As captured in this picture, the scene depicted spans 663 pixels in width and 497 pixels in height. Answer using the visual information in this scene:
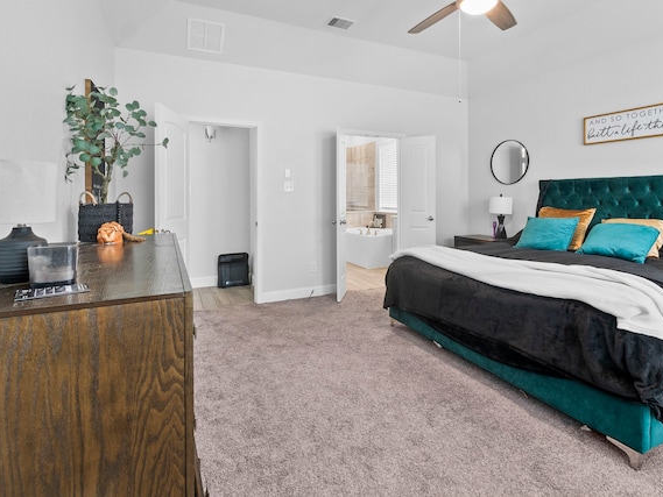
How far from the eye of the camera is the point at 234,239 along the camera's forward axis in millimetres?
5619

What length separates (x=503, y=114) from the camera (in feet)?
16.5

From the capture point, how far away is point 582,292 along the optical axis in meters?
1.89

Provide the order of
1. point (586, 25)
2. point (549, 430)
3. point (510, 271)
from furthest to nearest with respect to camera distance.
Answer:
point (586, 25)
point (510, 271)
point (549, 430)

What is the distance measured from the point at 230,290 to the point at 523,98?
14.4 feet

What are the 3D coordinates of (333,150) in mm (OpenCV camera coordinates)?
(33, -1215, 4899)

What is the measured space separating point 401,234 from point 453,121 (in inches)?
71.8

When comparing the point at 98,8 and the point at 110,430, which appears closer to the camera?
the point at 110,430

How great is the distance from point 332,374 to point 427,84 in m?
4.10

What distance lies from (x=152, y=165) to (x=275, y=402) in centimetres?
285

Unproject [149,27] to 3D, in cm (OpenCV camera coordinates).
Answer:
(-167, -203, 367)

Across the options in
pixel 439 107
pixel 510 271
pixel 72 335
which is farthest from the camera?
pixel 439 107

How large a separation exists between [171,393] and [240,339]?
255 centimetres

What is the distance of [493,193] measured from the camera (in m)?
5.27

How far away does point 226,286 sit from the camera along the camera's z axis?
17.5 ft

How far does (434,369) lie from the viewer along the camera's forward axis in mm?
2686

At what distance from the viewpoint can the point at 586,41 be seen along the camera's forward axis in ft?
12.5

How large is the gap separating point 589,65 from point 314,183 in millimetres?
3176

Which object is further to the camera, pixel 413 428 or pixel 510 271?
pixel 510 271

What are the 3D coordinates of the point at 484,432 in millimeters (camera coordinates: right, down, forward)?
(763, 919, 1952)

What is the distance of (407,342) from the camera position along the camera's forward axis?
126 inches

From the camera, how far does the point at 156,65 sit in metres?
4.01

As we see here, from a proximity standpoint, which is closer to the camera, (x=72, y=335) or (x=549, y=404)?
(x=72, y=335)
